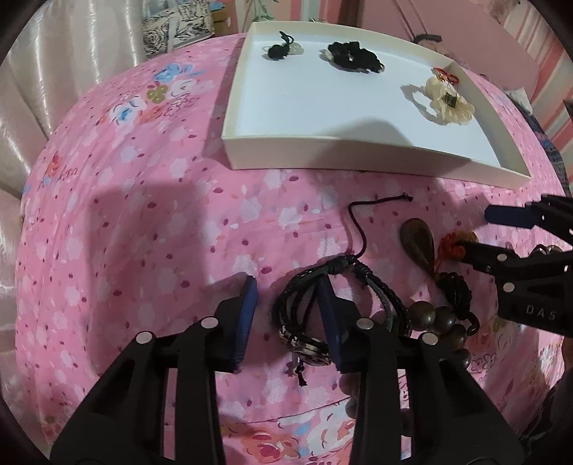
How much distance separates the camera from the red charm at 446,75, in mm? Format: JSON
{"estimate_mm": 221}
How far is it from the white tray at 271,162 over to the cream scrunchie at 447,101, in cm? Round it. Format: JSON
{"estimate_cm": 23}
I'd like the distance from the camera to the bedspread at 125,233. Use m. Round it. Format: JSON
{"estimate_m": 0.13}
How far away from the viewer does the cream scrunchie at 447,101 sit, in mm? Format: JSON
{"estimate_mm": 176}
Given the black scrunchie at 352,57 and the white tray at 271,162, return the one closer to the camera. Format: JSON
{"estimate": "white tray"}
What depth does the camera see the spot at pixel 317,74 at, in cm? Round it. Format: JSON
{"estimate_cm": 19}
